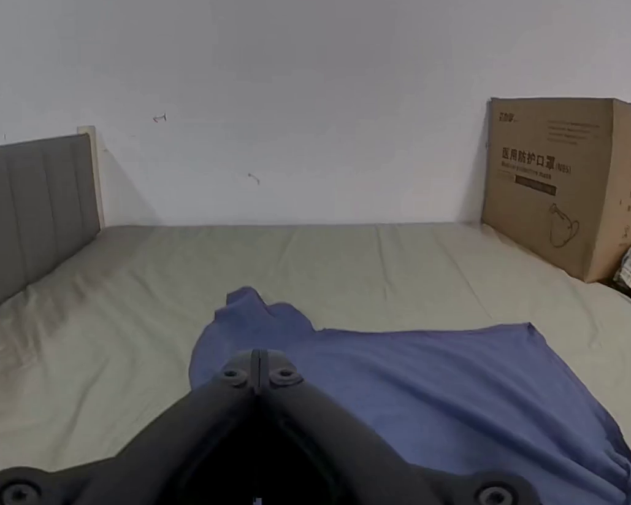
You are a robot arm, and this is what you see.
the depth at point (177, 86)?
41 in.

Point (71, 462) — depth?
12 in.

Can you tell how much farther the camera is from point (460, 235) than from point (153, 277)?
16 in.

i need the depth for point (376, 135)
47 in.

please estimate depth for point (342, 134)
47 in.

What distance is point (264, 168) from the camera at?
47 in.

